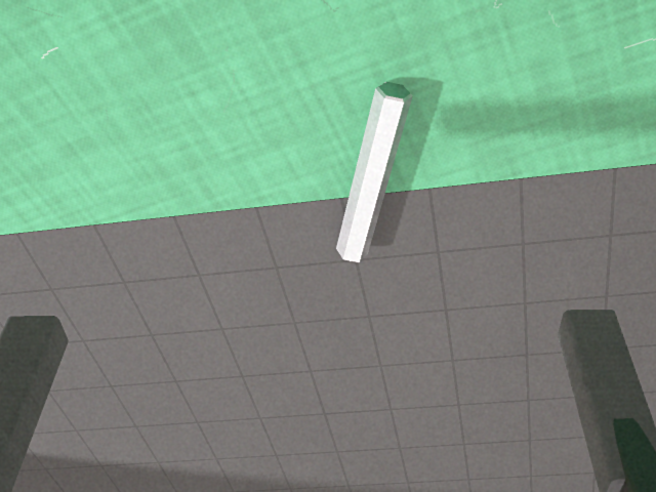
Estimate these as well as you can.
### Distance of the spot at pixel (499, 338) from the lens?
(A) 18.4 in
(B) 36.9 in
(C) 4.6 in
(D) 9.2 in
(D)

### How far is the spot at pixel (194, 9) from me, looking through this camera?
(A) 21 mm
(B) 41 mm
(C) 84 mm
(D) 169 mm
(D)

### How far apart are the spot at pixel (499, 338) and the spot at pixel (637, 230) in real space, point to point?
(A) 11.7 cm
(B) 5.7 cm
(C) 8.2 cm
(B)

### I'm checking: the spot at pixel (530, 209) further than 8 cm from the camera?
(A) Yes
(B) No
(A)

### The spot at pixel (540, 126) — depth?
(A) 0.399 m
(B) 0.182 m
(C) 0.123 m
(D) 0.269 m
(B)

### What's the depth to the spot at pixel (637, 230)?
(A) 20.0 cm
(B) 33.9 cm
(A)

